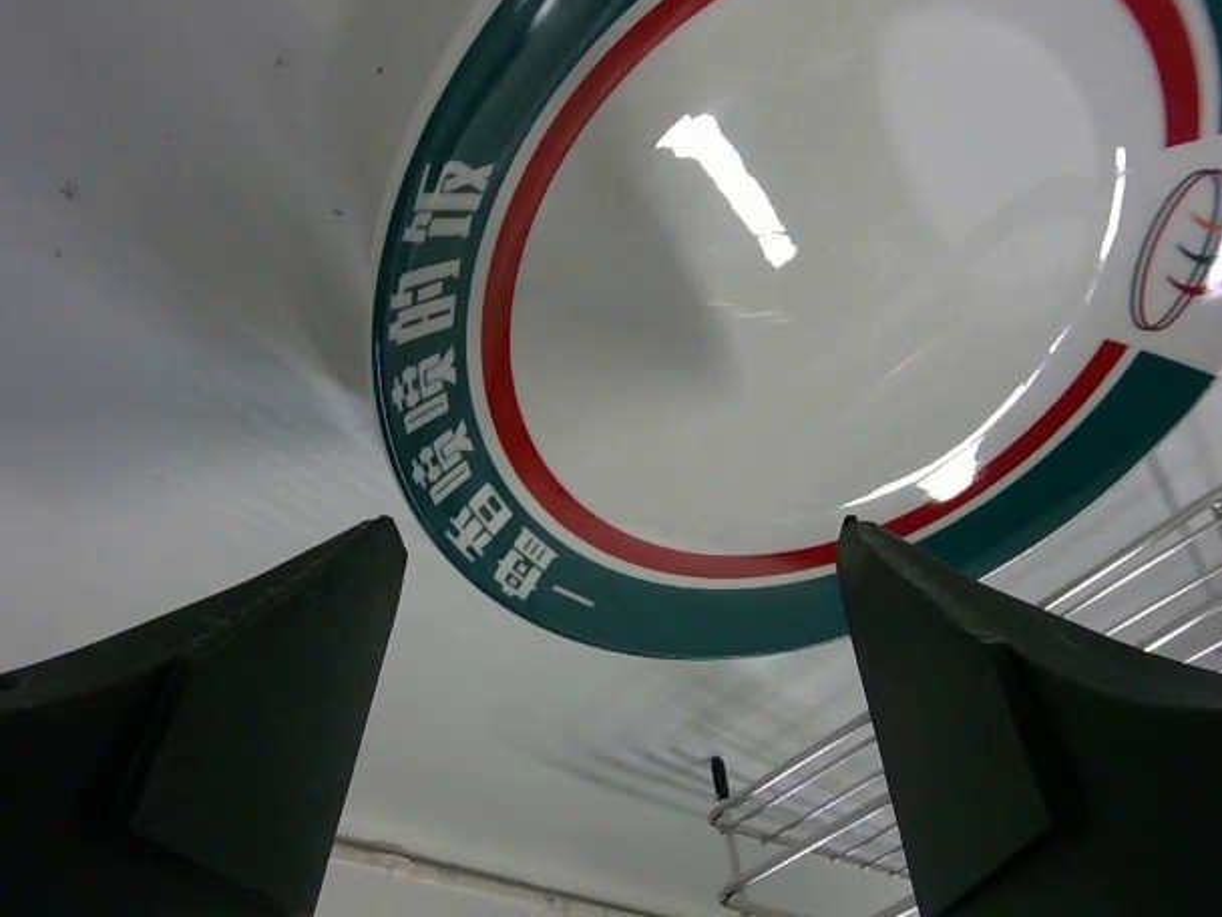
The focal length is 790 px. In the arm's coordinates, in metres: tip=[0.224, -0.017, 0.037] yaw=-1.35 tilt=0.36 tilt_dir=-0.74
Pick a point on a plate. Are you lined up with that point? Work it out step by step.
Plate: pixel (774, 244)
Spot straight below the gripper: (575, 433)
Error right in the image ≈ 0.045 m
Error up in the image ≈ 0.037 m
Image right, in the arm's axes = (cos(yaw), sin(yaw)) = (cos(-1.35), sin(-1.35)) = (0.219, -0.976)
Image up, in the arm's axes = (-sin(yaw), cos(yaw)) = (0.976, 0.219)
Move = error right × image right + error up × image up = 0.045 × (0.219, -0.976) + 0.037 × (0.976, 0.219) = (0.046, -0.036) m
Goal = tip + move = (0.224, -0.017) + (0.046, -0.036) = (0.270, -0.053) m
Distance to move = √(0.046² + (-0.036)²) = 0.058 m
Lined up (within 0.02 m)? 0.058 ≥ 0.02, so no
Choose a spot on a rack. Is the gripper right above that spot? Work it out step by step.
Rack: pixel (1190, 594)
Spot straight below the gripper: (575, 433)
Error right in the image ≈ 0.245 m
Error up in the image ≈ -0.141 m
Image right, in the arm's axes = (cos(yaw), sin(yaw)) = (cos(-1.35), sin(-1.35)) = (0.219, -0.976)
Image up, in the arm's axes = (-sin(yaw), cos(yaw)) = (0.976, 0.219)
Move = error right × image right + error up × image up = 0.245 × (0.219, -0.976) + (-0.141) × (0.976, 0.219) = (-0.084, -0.270) m
Goal = tip + move = (0.224, -0.017) + (-0.084, -0.270) = (0.140, -0.287) m
Distance to move = √((-0.084)² + (-0.270)²) = 0.283 m
Lined up (within 0.02 m)? 0.283 ≥ 0.02, so no
